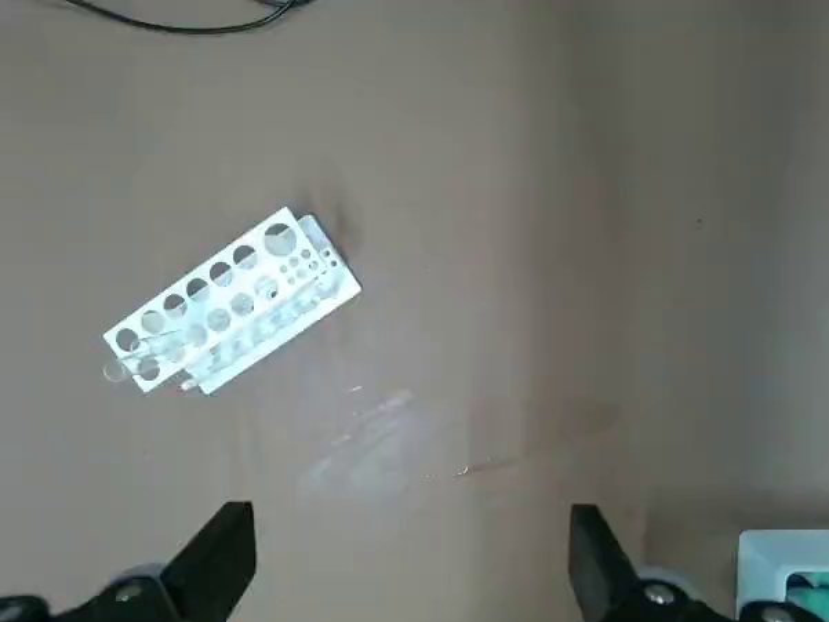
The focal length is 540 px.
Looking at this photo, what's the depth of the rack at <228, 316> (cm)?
Approx. 50.4 centimetres.
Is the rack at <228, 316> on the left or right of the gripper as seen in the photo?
Left.
